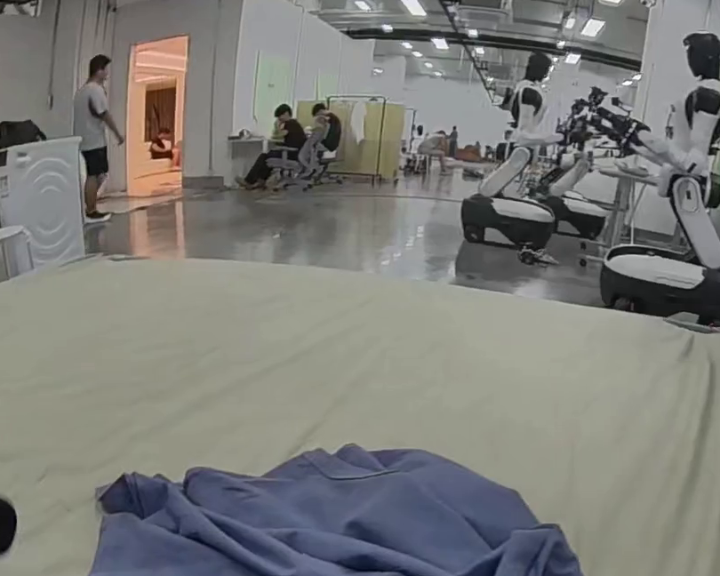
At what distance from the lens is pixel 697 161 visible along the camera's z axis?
1.946 m

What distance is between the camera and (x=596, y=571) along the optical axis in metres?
0.290

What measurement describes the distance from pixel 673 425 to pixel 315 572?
1.471 ft

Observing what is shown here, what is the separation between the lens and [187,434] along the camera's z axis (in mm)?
478

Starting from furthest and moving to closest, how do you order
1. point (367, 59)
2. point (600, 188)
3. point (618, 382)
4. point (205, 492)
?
point (367, 59), point (600, 188), point (618, 382), point (205, 492)

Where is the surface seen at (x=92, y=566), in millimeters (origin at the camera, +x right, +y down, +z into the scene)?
(-204, 177, 299)

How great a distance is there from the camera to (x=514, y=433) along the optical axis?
478 millimetres

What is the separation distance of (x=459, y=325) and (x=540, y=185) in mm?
4671

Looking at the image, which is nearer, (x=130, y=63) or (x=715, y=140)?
(x=715, y=140)

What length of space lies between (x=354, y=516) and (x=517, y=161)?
381.4 cm

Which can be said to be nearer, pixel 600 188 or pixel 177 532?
pixel 177 532

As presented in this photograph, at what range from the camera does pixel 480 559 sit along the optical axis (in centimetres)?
25.7

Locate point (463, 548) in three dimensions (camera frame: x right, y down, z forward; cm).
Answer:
(5.9, 15.7, 27.5)

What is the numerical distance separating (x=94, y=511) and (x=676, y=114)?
268.8 cm

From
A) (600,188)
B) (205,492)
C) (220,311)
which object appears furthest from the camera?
(600,188)

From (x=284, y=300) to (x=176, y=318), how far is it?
0.626 ft

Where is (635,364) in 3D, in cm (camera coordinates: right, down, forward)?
(40.5, 10.0, 66.7)

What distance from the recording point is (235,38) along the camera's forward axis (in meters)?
6.825

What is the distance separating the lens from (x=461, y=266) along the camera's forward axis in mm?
3354

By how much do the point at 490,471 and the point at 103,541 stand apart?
12.88 inches

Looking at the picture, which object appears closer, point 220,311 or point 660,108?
point 220,311

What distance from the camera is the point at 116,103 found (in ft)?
24.225

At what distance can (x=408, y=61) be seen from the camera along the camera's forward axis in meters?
7.787
